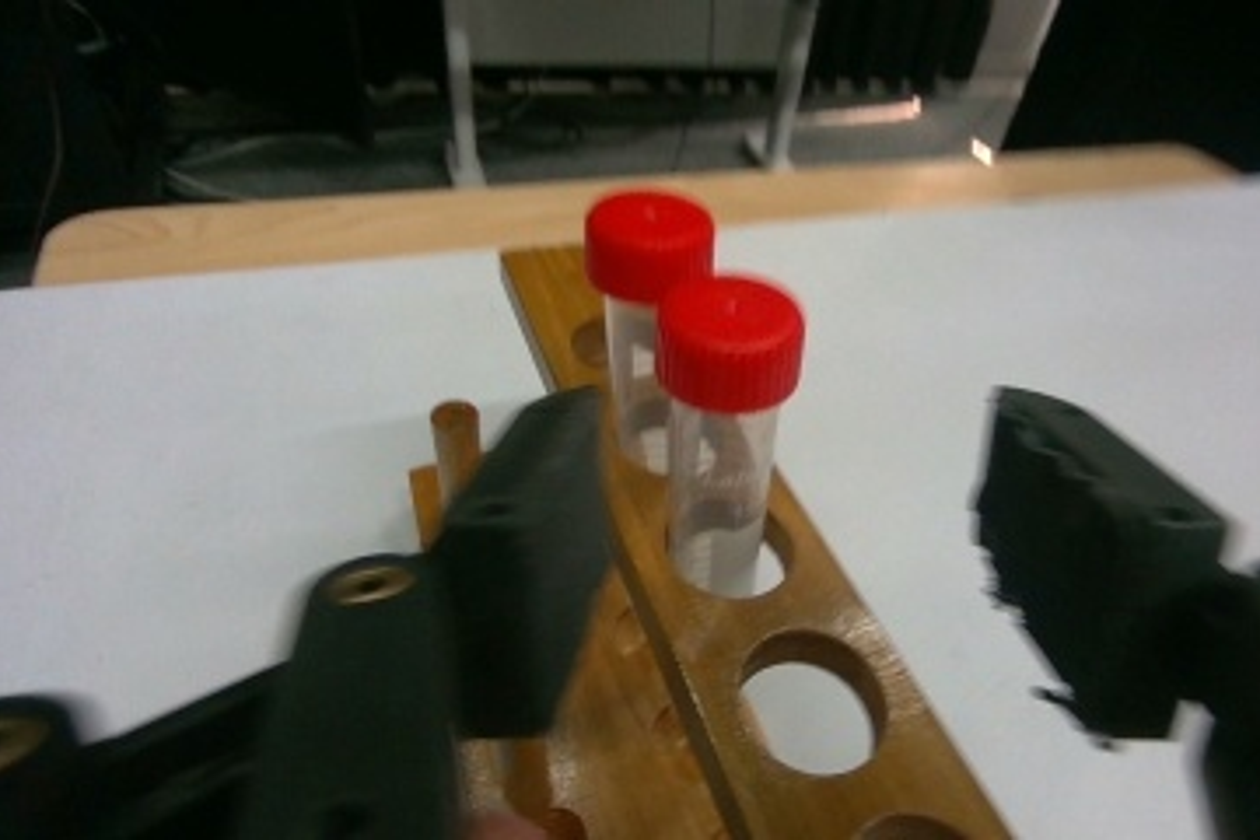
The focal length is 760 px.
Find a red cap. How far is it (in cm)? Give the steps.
Location: (733, 327)
Endpoints: (659, 344), (803, 344)
Size in pixels = 803 - 659 = 144 px
Actual size ≈ 2.0 cm
Depth = focal length · actual size / size in pixels = 760 · 2.0 / 144 = 10.6 cm
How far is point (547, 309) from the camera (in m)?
0.177
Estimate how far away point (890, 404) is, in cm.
30.7
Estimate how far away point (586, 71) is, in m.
2.061
